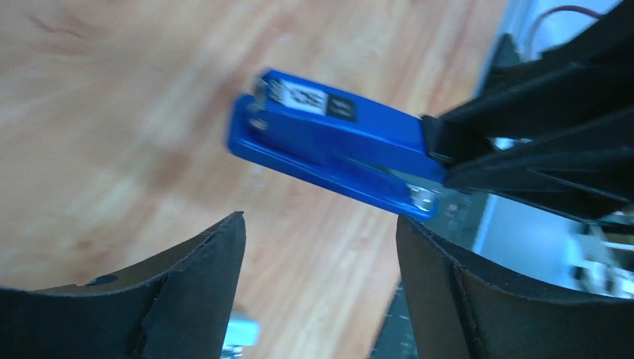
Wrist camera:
From the fingertips, the distance to the stapler near (336, 142) comes to 4 cm.
